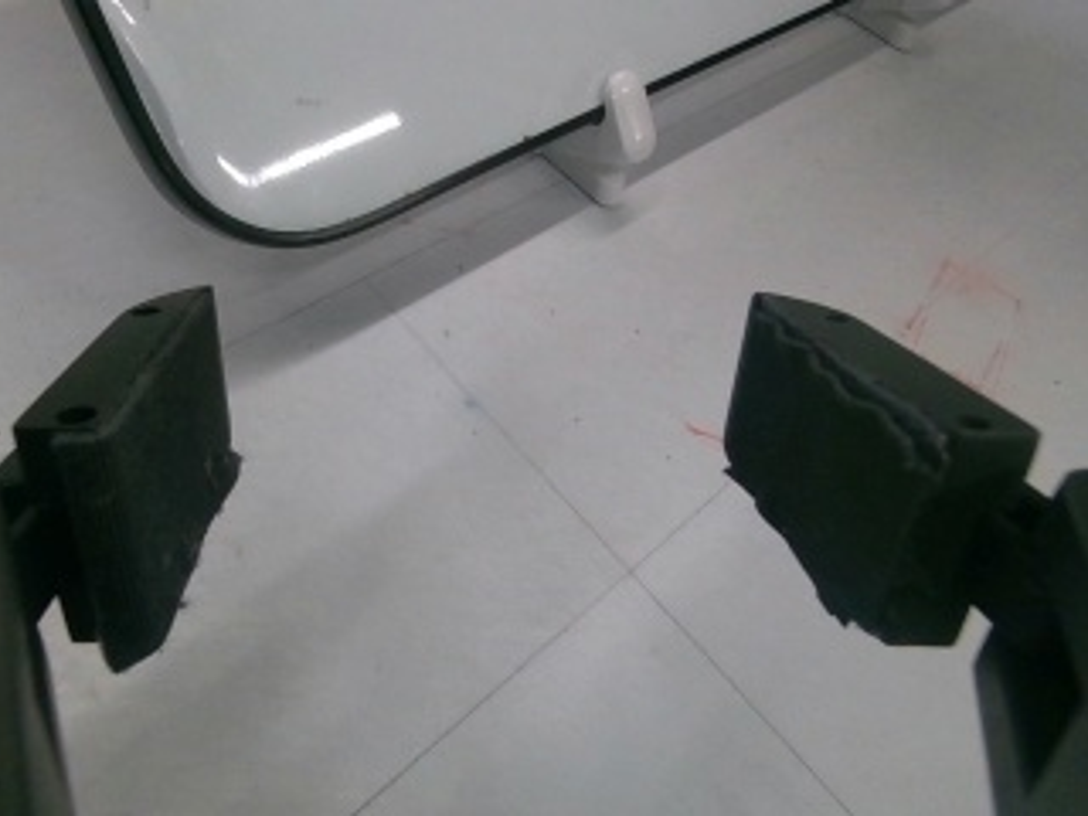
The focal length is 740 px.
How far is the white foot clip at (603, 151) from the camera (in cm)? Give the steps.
Real size ≈ 2.8 cm
Endpoints: (577, 181), (647, 103)
Apparent size = √((647 − 577)² + (181 − 103)²) = 105 px
Depth = focal length × real size ÷ apparent size = 740 × 2.8 ÷ 105 = 19.7 cm
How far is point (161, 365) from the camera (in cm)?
8.3
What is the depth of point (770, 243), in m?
0.211
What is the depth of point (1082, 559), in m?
0.063
